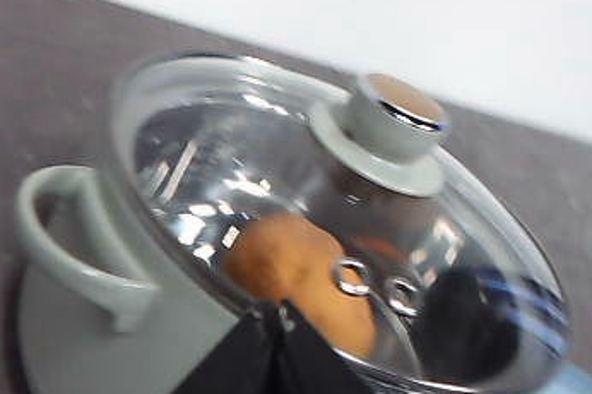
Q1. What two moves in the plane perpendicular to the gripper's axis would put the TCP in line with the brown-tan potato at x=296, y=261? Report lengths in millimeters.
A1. right: 12 mm; down: 101 mm

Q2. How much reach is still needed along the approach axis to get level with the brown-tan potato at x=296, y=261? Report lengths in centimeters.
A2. 21.9 cm

